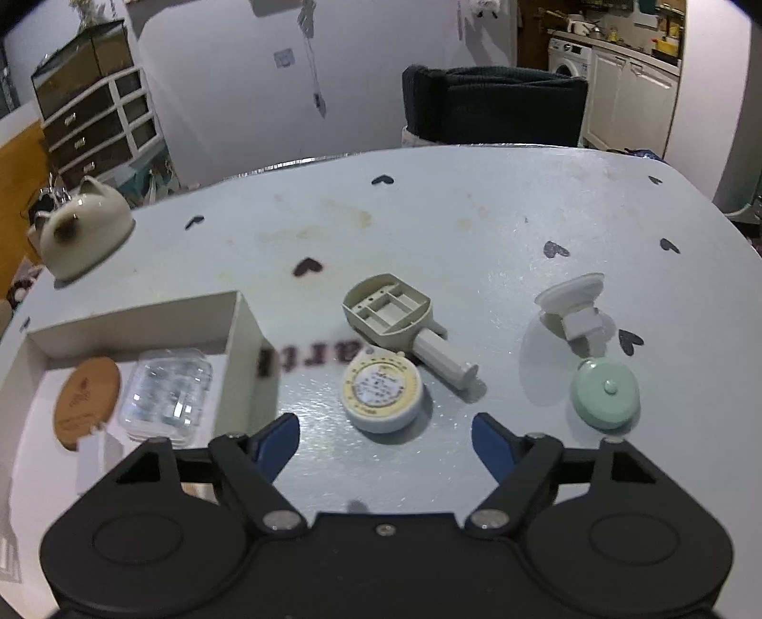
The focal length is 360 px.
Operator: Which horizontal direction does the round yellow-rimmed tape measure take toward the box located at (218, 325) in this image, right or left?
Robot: left
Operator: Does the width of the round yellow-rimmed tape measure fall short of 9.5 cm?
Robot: yes
